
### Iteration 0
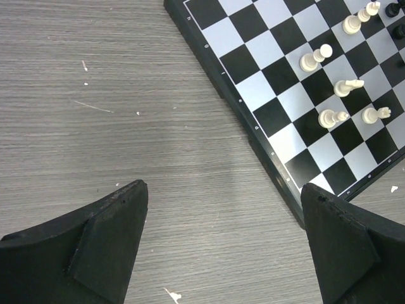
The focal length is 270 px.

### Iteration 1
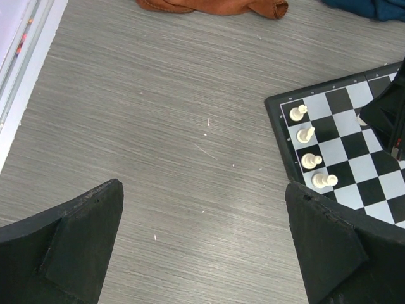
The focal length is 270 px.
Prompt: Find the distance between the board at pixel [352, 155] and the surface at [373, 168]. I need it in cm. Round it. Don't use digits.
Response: three centimetres

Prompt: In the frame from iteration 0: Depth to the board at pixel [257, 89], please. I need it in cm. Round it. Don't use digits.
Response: twenty-eight centimetres

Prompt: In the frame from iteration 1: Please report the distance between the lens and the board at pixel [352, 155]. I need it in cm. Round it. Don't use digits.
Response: thirty-five centimetres

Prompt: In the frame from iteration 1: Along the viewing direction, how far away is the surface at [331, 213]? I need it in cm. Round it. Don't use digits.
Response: nine centimetres

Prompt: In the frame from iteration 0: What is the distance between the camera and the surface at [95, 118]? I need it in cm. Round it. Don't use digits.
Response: twenty-eight centimetres

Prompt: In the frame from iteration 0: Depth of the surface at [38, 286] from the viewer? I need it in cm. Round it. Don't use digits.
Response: seven centimetres

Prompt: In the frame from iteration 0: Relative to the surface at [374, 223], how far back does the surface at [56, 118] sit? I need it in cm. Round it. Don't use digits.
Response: nineteen centimetres

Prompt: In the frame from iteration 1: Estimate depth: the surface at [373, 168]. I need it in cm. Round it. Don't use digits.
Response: thirty-five centimetres

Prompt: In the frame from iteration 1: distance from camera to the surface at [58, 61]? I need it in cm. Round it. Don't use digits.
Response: thirty-eight centimetres

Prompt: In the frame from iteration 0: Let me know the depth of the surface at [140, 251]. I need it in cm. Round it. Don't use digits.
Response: twenty-eight centimetres

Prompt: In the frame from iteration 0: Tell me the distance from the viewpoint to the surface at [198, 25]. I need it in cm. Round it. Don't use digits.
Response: twenty-seven centimetres

